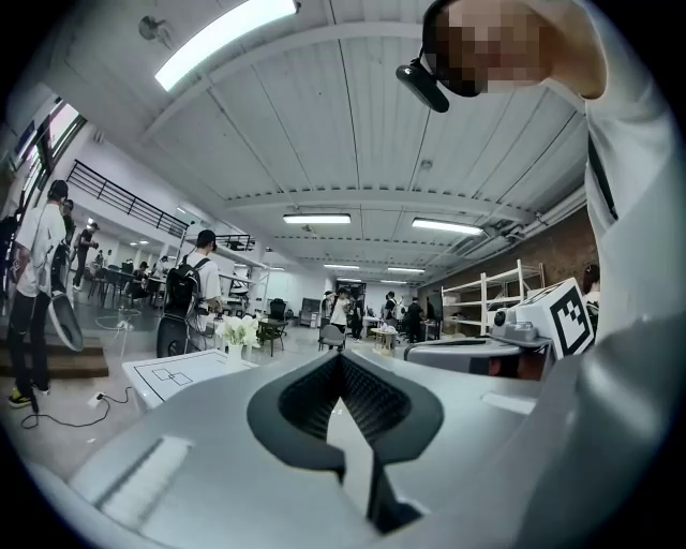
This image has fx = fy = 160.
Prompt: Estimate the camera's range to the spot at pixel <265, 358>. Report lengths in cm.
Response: 274

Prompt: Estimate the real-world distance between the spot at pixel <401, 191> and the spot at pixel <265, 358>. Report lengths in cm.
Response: 378

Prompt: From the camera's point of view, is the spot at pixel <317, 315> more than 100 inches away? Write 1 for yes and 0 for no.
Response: 1

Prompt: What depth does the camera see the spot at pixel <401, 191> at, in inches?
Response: 87

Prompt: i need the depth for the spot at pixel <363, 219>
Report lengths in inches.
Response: 127

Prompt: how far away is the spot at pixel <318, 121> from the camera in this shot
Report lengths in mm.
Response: 1310

